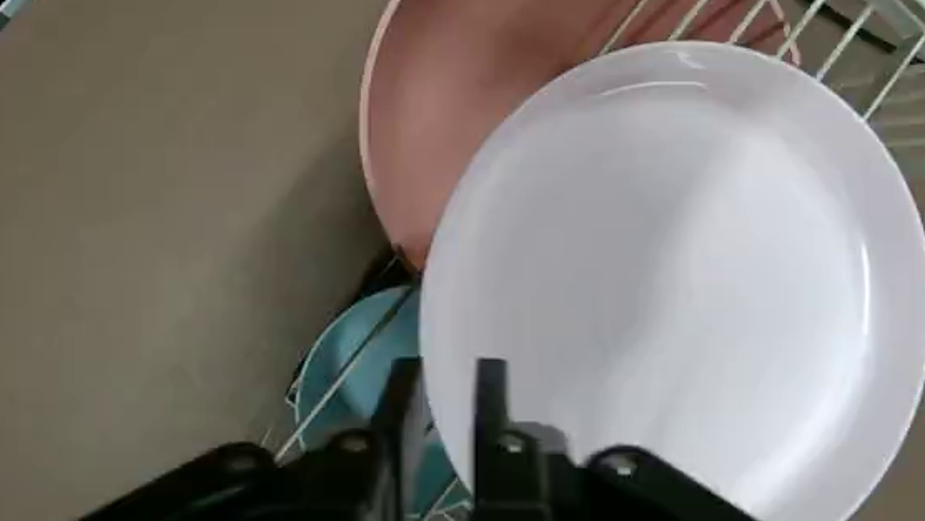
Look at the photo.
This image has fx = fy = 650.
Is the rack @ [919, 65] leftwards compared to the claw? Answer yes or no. No
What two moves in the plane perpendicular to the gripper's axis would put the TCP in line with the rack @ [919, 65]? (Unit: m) 0.187 meters to the right, 0.085 meters up
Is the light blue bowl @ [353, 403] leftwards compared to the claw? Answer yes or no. Yes
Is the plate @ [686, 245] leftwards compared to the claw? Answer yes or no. No
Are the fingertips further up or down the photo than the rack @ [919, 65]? Down
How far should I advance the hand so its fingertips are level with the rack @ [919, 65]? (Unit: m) 0.126 meters
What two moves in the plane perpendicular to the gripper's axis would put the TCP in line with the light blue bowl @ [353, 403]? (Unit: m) 0.060 meters to the left, 0.078 meters down
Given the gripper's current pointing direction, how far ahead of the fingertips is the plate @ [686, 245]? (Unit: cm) 2.5 centimeters
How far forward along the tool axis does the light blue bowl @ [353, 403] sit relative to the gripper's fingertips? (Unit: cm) 15.2 centimeters
